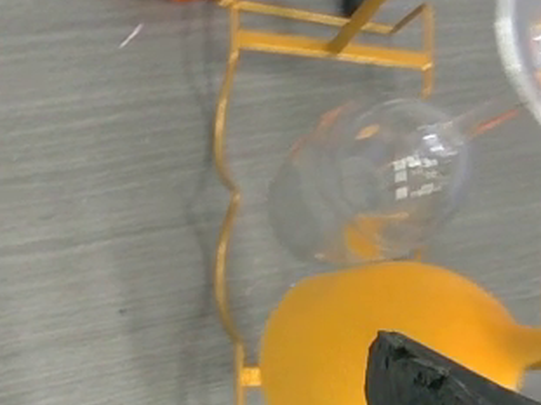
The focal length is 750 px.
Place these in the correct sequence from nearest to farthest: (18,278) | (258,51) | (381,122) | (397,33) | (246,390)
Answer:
(381,122) → (18,278) → (246,390) → (258,51) → (397,33)

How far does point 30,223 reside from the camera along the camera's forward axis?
0.481m

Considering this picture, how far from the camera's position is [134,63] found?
0.541 m

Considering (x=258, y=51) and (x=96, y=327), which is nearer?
(x=96, y=327)

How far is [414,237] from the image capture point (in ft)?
1.050

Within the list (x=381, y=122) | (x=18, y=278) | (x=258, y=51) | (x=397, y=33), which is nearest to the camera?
(x=381, y=122)

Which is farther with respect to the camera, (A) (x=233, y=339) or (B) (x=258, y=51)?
(B) (x=258, y=51)

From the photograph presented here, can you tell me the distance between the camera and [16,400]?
448mm

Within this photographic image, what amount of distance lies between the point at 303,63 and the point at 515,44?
39.0 cm

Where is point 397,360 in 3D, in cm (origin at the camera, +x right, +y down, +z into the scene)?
(2.1, 2.7, 13.3)

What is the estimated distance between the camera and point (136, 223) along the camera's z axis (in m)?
0.509

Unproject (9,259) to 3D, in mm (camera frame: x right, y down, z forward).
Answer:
(-170, 37, 470)

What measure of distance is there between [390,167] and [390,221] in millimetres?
23

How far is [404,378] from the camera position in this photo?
0.129m

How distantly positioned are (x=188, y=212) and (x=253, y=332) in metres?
0.095

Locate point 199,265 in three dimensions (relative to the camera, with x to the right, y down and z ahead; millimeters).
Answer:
(-51, 44, 519)

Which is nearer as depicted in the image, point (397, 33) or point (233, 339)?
point (233, 339)

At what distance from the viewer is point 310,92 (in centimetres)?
58.9

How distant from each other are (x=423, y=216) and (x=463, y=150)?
30 mm

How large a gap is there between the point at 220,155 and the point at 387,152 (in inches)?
10.02

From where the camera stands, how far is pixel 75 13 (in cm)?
53.4

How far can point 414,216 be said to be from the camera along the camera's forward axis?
31.0cm

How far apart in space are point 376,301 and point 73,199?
26.8 centimetres
